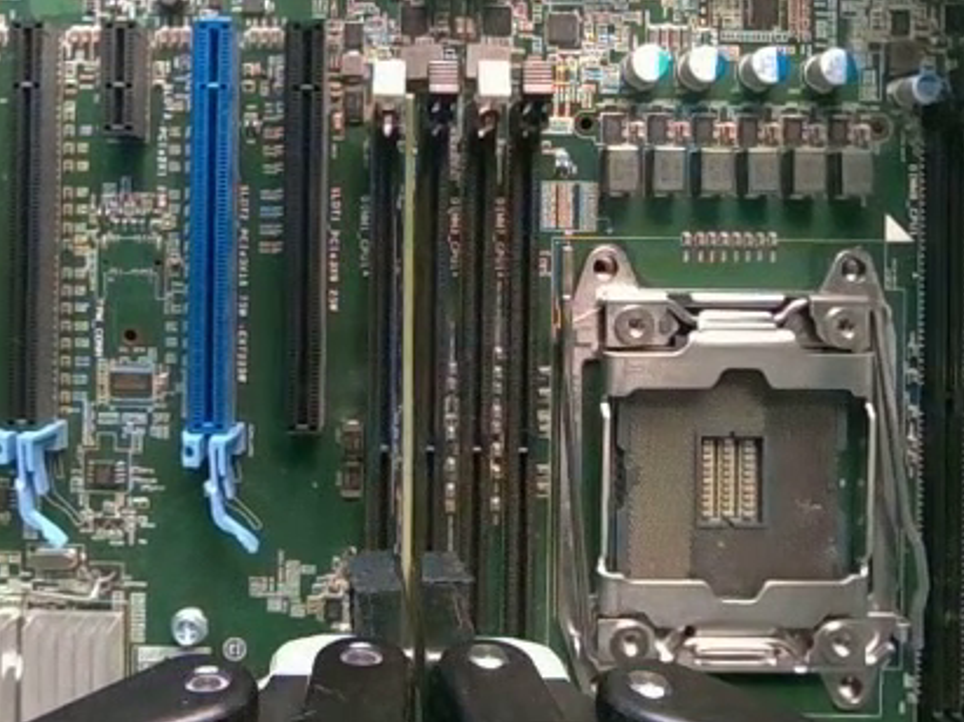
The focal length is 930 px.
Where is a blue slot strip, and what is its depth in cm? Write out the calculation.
Pixel: (214, 437)
Endpoints: (199, 20), (220, 528)
Size in the image = √((220 − 199)² + (528 − 20)²) = 508 px
Real size ≈ 10.9 cm
Depth = focal length × real size ÷ size in the image = 930 × 10.9 ÷ 508 = 20.0 cm
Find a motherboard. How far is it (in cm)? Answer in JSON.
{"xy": [252, 221], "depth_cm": 21.1}
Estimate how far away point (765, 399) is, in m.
0.205
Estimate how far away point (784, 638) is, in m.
0.203
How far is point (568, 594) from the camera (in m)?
0.206
